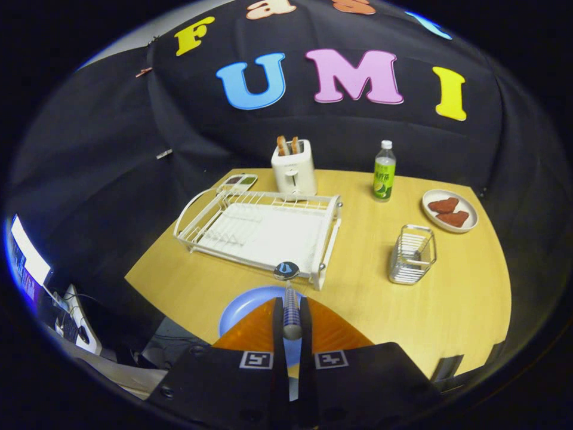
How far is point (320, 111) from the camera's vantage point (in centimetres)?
66.8

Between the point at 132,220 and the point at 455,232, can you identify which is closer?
the point at 455,232

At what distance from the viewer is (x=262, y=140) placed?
2.733 ft

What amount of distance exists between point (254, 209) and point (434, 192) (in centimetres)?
61.7

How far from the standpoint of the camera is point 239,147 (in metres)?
0.888

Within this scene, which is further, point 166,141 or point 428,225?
point 166,141

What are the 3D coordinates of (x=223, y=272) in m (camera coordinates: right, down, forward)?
(-0.156, 0.160, 0.444)

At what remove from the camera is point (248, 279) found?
41.5cm

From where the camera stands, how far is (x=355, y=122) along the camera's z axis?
25.99 inches

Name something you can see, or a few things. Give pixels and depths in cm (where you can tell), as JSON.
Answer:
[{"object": "white dish rack", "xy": [259, 230], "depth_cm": 54.4}, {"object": "spoon", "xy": [286, 271]}, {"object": "small tray", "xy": [240, 179], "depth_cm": 80.5}, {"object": "white toaster", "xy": [293, 168], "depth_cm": 54.8}, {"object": "wire basket", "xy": [412, 254]}, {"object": "wooden table", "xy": [372, 304], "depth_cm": 31.8}]

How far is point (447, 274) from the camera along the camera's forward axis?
12.55 inches

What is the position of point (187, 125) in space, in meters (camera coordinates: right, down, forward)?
(-0.525, -0.545, 0.829)

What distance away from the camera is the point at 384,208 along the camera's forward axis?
0.540 m

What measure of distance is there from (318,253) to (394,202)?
1.284ft

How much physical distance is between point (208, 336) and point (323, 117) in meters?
0.880

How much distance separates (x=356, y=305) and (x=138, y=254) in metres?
1.020

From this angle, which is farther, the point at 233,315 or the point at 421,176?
the point at 421,176

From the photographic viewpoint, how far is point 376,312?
0.303 metres
